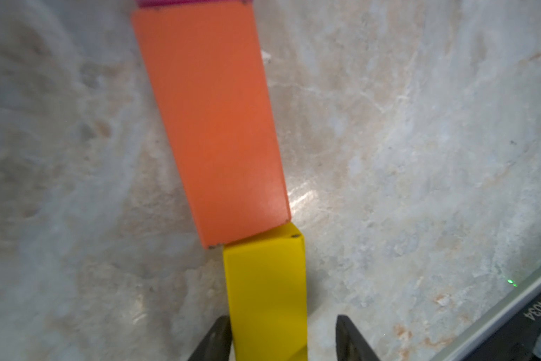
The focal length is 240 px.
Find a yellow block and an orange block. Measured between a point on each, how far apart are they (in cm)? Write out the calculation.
Yellow block: at (264, 260), depth ≈ 7.9 cm
Orange block: at (199, 40), depth ≈ 6.1 cm
Offset across the image ≈ 6.0 cm
Depth offset = 7.9 − 6.1 = 1.8 cm
Distance = √(offset across the image² + depth offset²) = √(6.0² + 1.8²) = 6.3 cm
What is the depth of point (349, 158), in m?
0.10
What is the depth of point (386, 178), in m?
0.11
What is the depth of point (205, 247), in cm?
7.2
